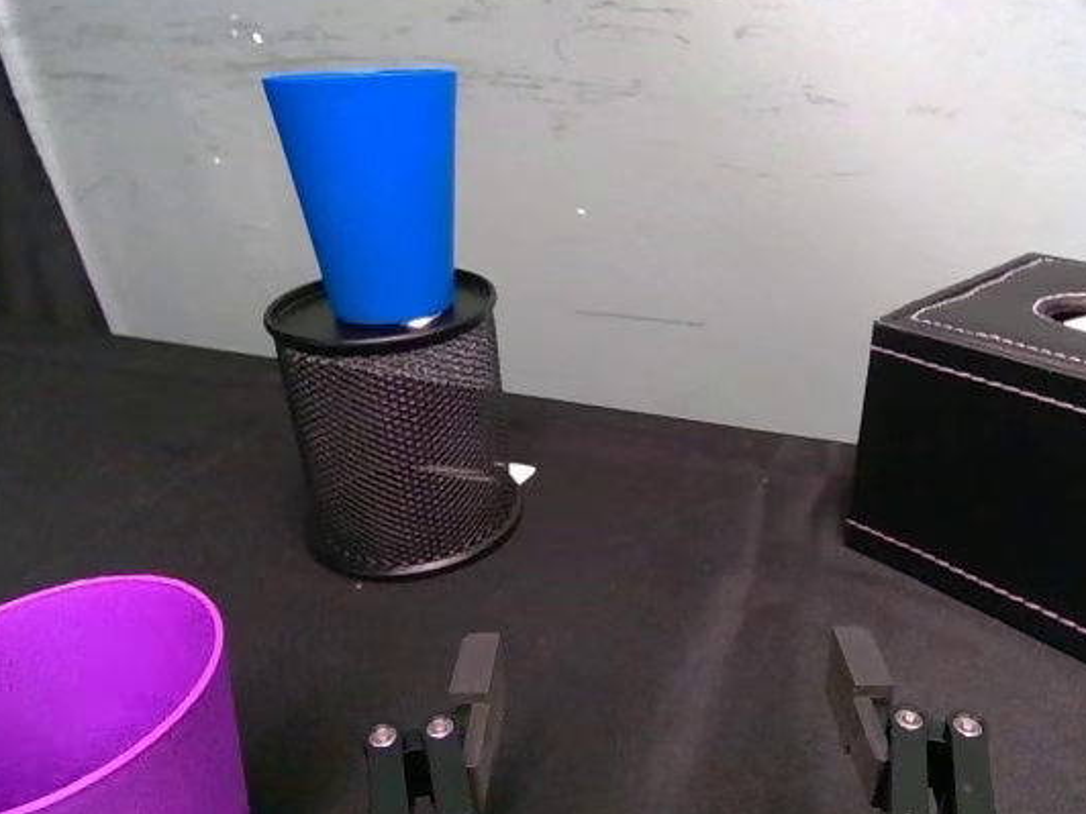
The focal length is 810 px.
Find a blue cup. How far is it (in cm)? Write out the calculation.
Position in the image: (378, 192)
Edges: (299, 197), (456, 197)
Span in the image = 456 - 299 = 157 px
True span ≈ 5.2 cm
Depth = focal length · true span / span in the image = 810 · 5.2 / 157 = 26.8 cm
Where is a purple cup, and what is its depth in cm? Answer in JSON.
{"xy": [78, 723], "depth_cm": 18.1}
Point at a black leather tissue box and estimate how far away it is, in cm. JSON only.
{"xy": [1070, 458], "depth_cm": 23.9}
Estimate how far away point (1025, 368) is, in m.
0.240
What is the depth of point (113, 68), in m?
0.829
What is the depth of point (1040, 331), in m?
0.262
